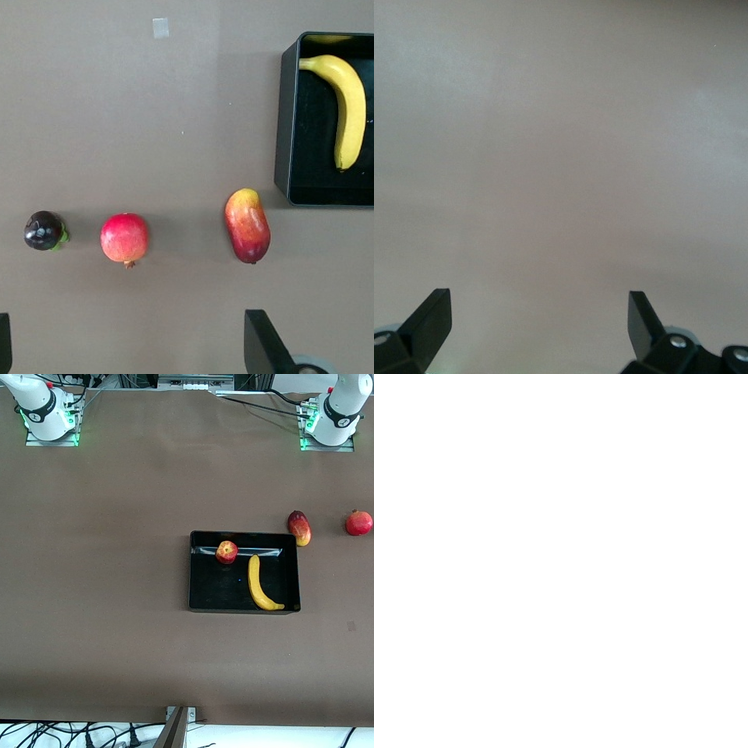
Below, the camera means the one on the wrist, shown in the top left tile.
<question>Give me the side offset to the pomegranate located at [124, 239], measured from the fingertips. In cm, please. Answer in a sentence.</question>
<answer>Measured left/right from the fingertips, the pomegranate located at [124, 239] sits 3.7 cm left.</answer>
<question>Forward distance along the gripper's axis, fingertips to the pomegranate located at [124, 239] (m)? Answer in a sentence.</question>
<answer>The forward offset of the pomegranate located at [124, 239] from the gripper's fingertips along the approach axis is 0.438 m.</answer>
